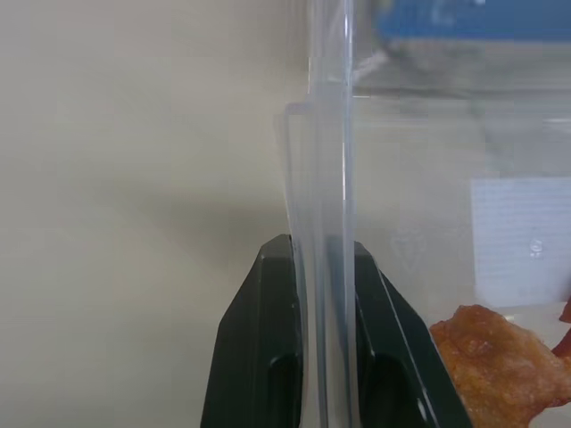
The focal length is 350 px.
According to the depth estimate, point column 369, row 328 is 63 millimetres from the camera.
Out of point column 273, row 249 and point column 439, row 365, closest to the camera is point column 439, row 365.
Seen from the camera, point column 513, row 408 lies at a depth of 90 millimetres.
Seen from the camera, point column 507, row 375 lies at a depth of 94 millimetres.
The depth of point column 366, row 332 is 62 millimetres.
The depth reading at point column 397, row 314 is 66 millimetres.
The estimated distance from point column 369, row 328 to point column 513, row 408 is 60 millimetres.
